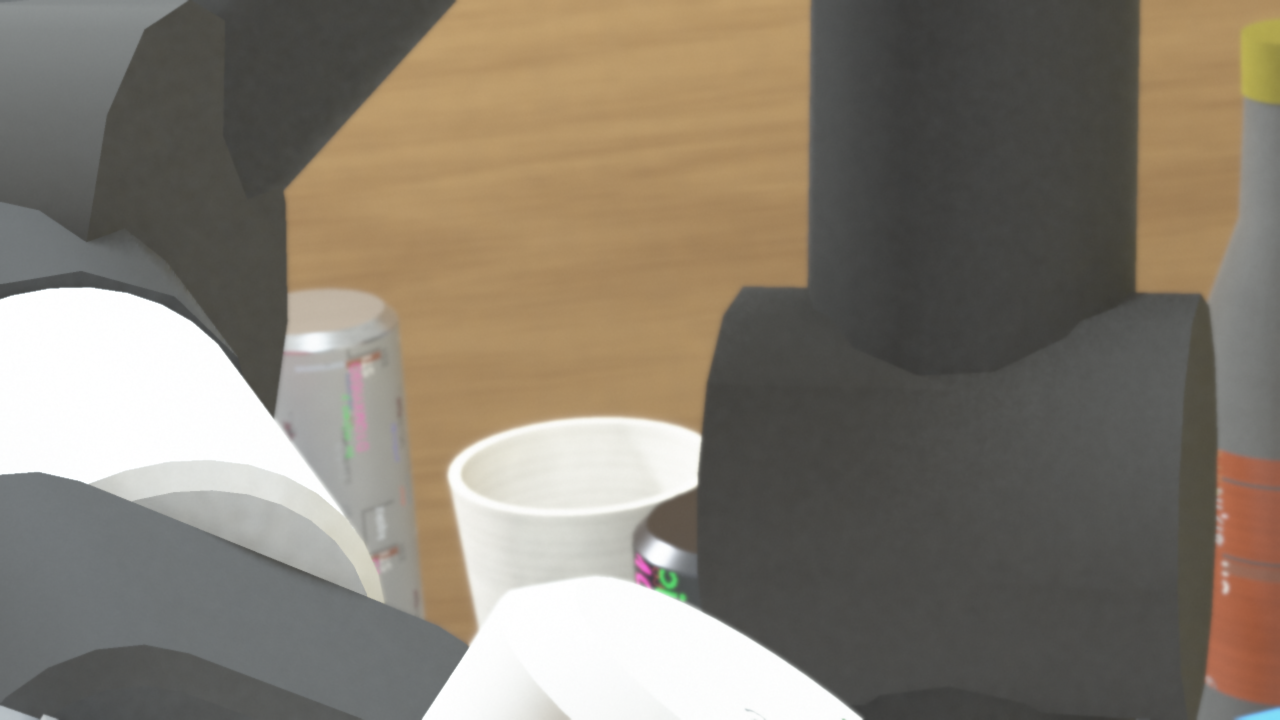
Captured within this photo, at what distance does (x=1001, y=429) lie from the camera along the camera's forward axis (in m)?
0.732

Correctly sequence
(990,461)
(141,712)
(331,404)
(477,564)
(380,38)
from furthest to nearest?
(331,404), (477,564), (990,461), (380,38), (141,712)

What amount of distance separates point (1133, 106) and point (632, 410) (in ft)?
2.563

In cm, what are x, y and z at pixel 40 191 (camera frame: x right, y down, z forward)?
(-9.0, -2.5, 54.4)

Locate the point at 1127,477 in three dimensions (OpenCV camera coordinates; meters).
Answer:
(0.097, 0.023, 0.722)

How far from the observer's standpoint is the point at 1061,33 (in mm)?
739

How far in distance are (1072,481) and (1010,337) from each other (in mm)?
34

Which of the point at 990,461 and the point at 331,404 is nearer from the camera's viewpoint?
the point at 990,461

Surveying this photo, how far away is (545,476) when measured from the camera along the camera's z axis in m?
1.097

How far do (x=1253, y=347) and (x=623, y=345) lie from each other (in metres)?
0.537

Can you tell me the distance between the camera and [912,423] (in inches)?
28.99

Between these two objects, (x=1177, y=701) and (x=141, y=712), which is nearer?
(x=141, y=712)

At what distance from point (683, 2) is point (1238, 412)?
19.95 inches

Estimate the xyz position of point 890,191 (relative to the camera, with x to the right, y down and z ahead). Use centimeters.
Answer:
(5.1, -3.4, 74.3)

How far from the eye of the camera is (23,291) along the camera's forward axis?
0.524 metres

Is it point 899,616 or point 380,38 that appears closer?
point 380,38

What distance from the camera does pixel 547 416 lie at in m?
1.527

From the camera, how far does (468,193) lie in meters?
1.492

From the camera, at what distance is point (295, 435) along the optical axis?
1.124m

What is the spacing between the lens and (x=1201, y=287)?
1.542 meters

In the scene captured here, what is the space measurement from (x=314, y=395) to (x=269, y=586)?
64.6cm

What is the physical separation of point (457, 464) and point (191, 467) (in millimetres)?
586

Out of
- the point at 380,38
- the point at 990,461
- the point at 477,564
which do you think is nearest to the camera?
the point at 380,38
